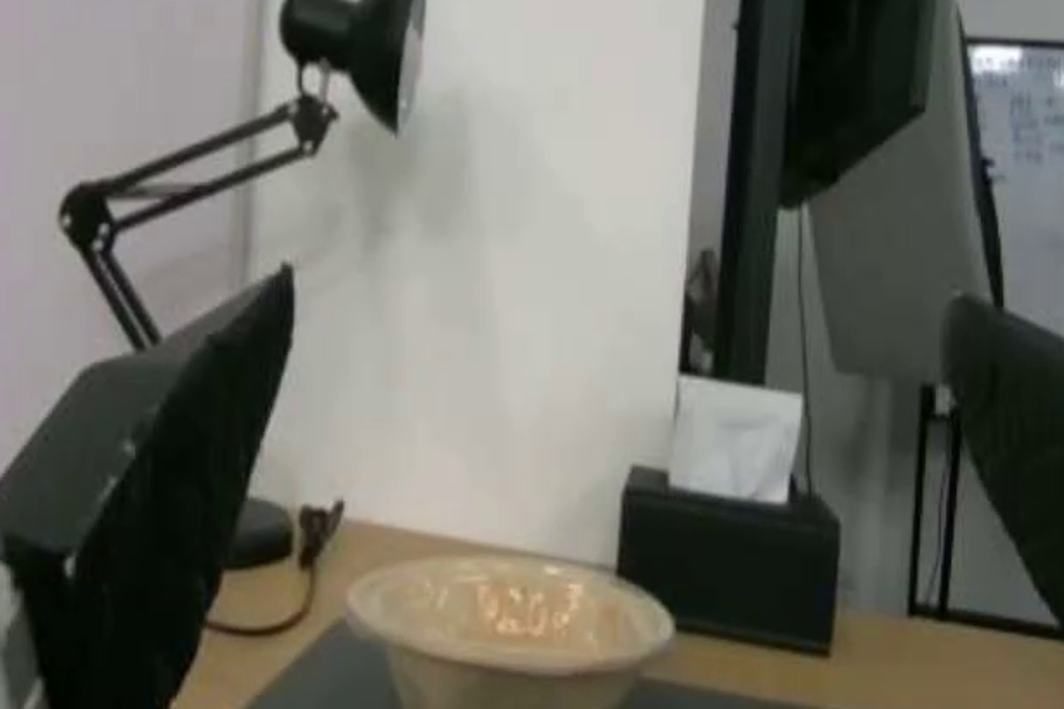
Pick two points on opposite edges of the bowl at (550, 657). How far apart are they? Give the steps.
Physical size: about 15.9 cm
Opposite edges: (389, 657), (652, 657)
Size in pixels = 652 - 389 = 263 px
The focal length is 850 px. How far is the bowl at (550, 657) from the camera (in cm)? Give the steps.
Depth = focal length * physical size / size in pixels = 850 * 15.9 / 263 = 51.4 cm
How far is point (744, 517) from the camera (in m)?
0.770
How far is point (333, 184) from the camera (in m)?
1.005
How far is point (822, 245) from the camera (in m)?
2.132
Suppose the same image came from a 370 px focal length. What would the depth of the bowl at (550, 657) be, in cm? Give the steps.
Depth = focal length * physical size / size in pixels = 370 * 15.9 / 263 = 22.4 cm
